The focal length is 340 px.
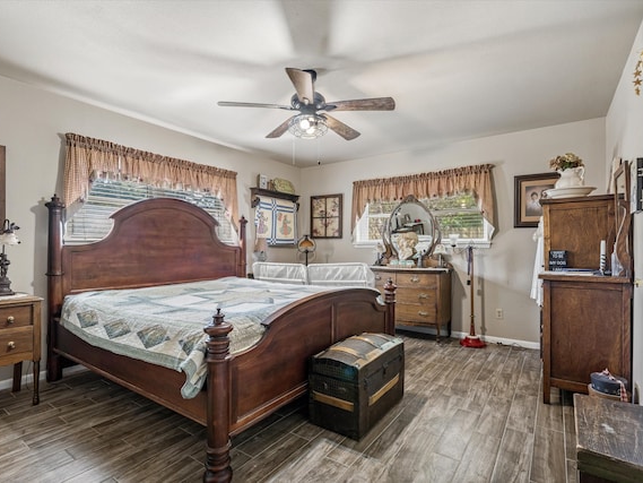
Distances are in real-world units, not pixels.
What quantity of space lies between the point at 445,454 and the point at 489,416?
641 mm

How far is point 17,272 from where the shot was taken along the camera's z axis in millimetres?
3029

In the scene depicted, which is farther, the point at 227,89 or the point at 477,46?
the point at 227,89

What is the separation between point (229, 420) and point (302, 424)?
2.21ft

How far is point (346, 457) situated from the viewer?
196cm

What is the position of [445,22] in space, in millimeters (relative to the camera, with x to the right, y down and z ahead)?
(791, -1393, 2178)

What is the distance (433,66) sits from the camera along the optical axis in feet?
8.90

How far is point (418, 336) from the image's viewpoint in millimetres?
4663

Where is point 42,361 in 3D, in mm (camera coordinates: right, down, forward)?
(-2538, 1091, 3171)

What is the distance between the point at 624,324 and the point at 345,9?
2744 mm

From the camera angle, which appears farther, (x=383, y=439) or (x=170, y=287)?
(x=170, y=287)

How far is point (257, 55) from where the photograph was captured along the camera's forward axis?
8.46 feet

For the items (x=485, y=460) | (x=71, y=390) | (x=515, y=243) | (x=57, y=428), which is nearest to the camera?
(x=485, y=460)

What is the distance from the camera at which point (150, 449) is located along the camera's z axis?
6.80 feet

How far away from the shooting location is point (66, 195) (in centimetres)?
326

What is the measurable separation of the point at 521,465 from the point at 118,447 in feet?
7.67

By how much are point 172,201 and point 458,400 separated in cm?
354

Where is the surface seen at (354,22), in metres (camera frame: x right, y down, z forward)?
(0.21, -1.39, 2.18)

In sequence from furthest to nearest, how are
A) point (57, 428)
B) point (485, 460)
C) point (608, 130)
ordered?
1. point (608, 130)
2. point (57, 428)
3. point (485, 460)

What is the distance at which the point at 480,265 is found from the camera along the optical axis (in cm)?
448

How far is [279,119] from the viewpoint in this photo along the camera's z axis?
391 cm

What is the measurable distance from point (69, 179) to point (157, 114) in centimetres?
111

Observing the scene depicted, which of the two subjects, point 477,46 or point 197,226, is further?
point 197,226
